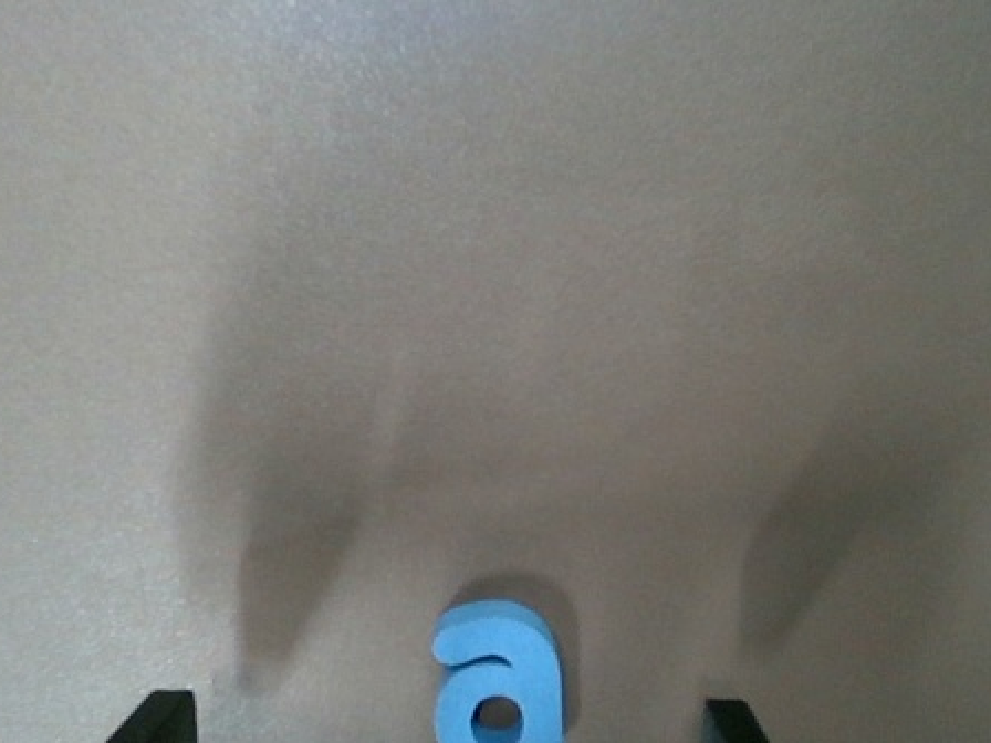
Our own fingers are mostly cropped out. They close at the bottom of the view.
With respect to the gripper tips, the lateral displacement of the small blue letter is 0.009 meters right.
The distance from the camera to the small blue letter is 0.152 meters.
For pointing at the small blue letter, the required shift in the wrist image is up.
